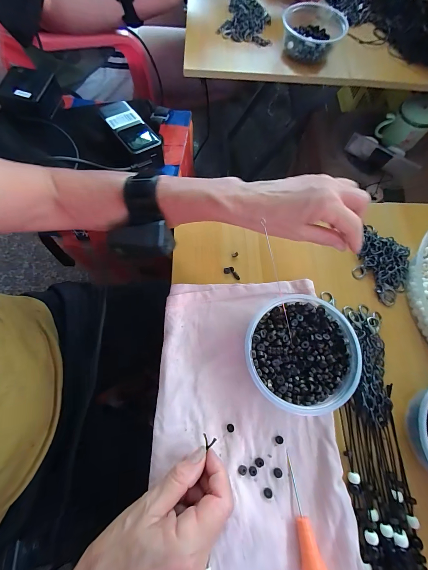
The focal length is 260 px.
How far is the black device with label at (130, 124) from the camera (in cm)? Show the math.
Opposite edges: (108, 104), (149, 149)
Physical span ≈ 10.0 cm
Apparent span = √((149 − 108)² + (149 − 104)²) = 61 px
Distance from the camera = focal length × physical span ÷ apparent span = 260 × 10.0 ÷ 61 = 42.6 cm
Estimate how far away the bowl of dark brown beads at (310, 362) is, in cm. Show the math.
Opposite edges: (303, 294), (303, 415)
Physical span ≈ 12.6 cm
Apparent span = 415 − 294 = 121 px
Distance from the camera = focal length × physical span ÷ apparent span = 260 × 12.6 ÷ 121 = 27.1 cm
